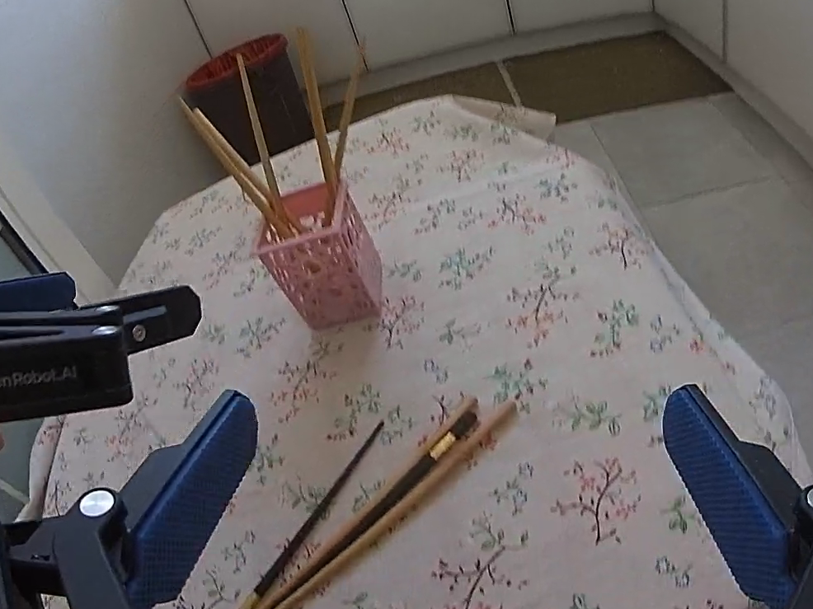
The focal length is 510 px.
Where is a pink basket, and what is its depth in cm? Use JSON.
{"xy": [326, 269], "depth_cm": 38.9}
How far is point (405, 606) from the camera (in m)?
0.251
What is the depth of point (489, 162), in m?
0.555
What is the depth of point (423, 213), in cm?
51.2
